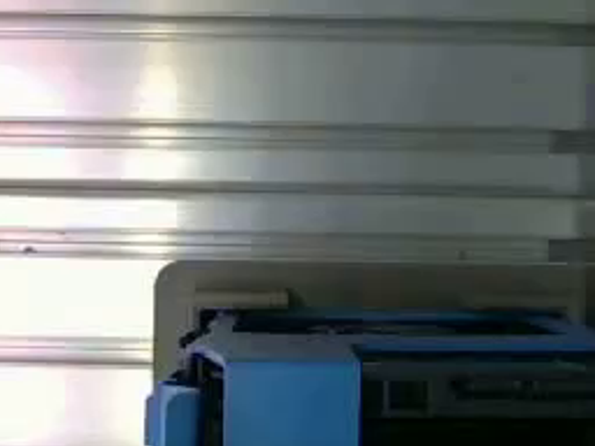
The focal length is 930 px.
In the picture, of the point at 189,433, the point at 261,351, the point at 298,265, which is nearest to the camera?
the point at 189,433

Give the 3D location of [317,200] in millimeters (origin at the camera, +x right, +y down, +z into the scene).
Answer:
(7, -8, 339)

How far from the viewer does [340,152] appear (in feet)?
1.116

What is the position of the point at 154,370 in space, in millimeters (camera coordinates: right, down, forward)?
(-51, 52, 328)

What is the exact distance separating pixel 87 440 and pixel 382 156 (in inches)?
5.89

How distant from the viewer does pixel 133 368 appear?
1.106 feet

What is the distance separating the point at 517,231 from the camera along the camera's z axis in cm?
34.0

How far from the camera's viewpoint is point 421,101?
34.1cm

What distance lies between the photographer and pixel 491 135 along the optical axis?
0.341 m

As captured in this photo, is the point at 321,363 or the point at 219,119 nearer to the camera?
the point at 321,363

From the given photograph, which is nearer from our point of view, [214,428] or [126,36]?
[214,428]

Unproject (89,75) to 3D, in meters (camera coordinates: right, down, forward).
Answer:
(-0.077, -0.055, 0.339)

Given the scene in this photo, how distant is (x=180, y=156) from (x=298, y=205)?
47 mm

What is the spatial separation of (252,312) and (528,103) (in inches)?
5.22

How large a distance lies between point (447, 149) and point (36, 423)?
181mm

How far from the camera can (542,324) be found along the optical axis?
0.908 ft

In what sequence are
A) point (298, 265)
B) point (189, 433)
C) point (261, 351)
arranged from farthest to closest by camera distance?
point (298, 265) > point (261, 351) > point (189, 433)

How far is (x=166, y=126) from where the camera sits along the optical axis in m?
0.340

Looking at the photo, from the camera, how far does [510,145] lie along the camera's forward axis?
13.43 inches

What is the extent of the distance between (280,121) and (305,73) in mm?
20

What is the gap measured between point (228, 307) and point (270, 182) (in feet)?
0.205

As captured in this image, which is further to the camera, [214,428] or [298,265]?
[298,265]

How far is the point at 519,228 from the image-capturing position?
34.0 cm
